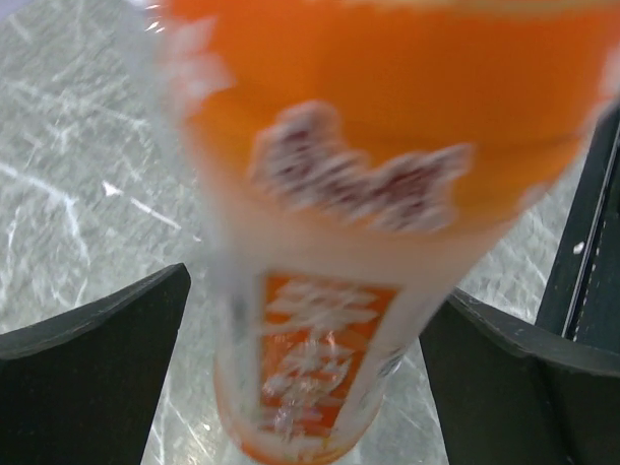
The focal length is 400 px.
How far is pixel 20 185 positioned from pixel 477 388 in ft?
1.476

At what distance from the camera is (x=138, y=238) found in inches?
14.76

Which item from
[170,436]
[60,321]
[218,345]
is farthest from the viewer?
[218,345]

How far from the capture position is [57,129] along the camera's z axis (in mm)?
426

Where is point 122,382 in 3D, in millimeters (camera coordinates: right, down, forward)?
(-49, 39, 103)

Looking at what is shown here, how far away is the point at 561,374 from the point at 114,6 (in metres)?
0.634

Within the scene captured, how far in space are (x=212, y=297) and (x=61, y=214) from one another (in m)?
0.172

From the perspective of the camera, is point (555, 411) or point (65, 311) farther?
point (65, 311)

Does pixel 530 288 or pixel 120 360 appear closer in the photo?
pixel 120 360

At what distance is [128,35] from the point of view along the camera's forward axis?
1.637 feet

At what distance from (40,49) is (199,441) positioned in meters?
0.483

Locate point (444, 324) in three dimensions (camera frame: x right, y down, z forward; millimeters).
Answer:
(40, 28, 119)

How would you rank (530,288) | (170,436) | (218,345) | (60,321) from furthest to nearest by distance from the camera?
(530,288) > (218,345) > (170,436) > (60,321)

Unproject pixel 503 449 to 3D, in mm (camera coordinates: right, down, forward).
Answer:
(40, 45, 81)

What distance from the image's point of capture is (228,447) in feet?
0.993

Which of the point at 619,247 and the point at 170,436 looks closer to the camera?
the point at 170,436

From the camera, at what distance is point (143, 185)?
401 mm

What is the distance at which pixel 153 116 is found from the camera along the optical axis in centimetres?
44.2

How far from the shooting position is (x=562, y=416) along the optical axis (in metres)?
0.061

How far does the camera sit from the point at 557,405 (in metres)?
0.062

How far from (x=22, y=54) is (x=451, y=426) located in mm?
588

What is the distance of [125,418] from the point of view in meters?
0.105

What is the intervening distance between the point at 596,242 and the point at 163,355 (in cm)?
44.6
